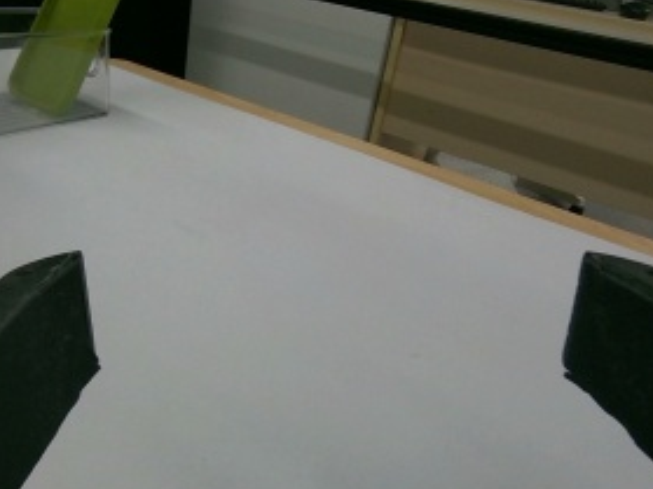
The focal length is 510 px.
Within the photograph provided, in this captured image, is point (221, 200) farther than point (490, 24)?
No

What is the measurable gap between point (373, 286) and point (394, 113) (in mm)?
1334

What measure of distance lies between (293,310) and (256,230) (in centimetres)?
7.8

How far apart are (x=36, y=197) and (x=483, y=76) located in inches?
51.08

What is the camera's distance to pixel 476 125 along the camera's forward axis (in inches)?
56.56

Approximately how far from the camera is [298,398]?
0.204m

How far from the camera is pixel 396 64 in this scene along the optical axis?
147.8cm

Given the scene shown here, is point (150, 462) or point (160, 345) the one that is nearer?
point (150, 462)

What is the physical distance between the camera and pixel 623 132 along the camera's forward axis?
1.270m

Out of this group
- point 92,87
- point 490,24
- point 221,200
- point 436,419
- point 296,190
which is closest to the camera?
point 436,419

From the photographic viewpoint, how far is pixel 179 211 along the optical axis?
0.314 m

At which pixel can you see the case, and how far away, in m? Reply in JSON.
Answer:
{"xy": [69, 40], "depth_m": 0.383}

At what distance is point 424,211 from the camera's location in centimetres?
37.9

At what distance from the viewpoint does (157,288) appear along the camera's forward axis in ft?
0.806

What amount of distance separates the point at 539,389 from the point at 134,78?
1.682 ft

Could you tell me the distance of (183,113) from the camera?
48.2 centimetres

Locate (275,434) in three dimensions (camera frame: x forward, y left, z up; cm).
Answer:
(18.7, 1.9, -7.0)

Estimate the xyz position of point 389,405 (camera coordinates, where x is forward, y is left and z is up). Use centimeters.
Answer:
(21.0, -2.5, -6.6)
